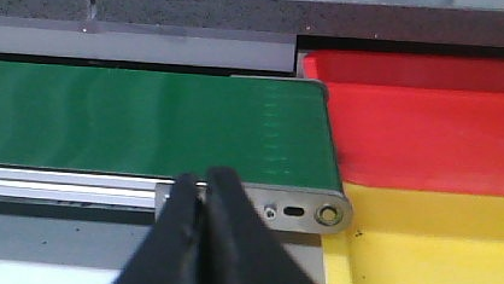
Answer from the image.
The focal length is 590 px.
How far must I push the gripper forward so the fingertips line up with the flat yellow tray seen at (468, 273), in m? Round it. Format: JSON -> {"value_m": 0.21}
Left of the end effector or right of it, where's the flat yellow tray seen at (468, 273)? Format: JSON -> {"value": "right"}
